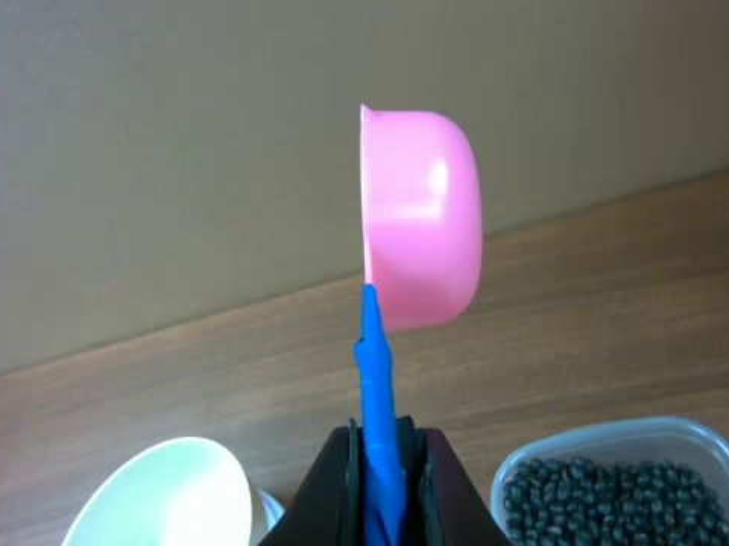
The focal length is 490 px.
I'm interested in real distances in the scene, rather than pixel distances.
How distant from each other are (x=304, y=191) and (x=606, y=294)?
33.5cm

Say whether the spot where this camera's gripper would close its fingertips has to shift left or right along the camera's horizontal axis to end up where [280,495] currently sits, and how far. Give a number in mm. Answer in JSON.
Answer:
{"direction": "left", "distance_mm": 84}

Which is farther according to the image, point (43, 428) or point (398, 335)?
point (43, 428)

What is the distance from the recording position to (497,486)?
331 millimetres

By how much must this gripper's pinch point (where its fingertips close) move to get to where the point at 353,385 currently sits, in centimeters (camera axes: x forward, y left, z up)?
(42.6, 1.6, -8.4)

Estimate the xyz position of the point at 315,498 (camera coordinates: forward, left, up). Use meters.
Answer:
(0.066, 0.007, -0.030)

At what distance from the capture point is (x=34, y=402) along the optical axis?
0.687 meters

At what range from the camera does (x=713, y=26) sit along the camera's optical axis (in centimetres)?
42.8

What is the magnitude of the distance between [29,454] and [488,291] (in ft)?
1.942

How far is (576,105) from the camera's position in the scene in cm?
48.0

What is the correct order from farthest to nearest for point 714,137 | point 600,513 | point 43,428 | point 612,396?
1. point 43,428
2. point 714,137
3. point 612,396
4. point 600,513

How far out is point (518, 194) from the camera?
55.8 centimetres

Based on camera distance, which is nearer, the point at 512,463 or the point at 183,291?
the point at 512,463

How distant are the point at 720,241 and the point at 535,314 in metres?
0.201

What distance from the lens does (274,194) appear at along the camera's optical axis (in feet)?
1.800

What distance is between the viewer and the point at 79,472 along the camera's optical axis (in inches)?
22.62

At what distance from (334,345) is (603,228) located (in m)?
0.332

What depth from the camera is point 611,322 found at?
0.462 meters

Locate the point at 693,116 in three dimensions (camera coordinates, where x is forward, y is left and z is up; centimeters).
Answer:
(49.1, -34.3, 16.4)

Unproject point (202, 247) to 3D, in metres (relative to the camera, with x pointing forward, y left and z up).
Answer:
(0.600, 0.193, 0.030)

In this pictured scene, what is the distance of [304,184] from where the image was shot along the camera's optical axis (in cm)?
54.0

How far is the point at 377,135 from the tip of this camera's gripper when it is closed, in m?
0.083

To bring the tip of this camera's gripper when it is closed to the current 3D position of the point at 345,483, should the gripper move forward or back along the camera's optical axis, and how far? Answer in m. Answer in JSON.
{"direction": "back", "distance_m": 0.024}

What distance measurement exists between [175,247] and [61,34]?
246mm

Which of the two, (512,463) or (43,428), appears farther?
(43,428)

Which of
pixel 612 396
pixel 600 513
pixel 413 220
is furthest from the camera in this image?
pixel 612 396

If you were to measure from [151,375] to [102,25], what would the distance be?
0.407 m
